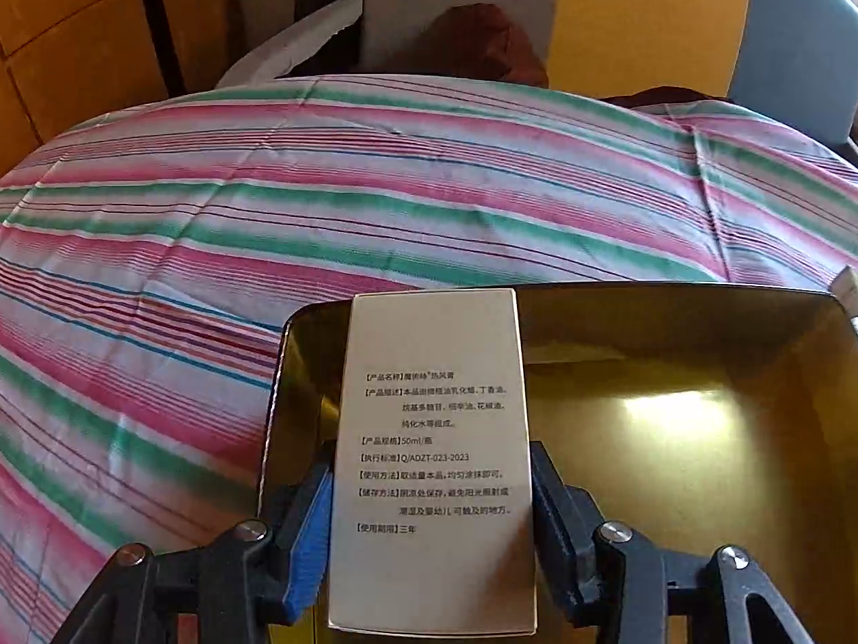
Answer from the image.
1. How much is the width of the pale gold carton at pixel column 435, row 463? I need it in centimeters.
4.9 cm
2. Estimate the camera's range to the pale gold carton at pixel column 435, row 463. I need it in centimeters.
9.9 cm
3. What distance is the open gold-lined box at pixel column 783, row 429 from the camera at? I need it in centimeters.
16.3 cm
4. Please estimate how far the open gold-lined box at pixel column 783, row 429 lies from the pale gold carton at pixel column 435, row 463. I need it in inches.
7.8 in
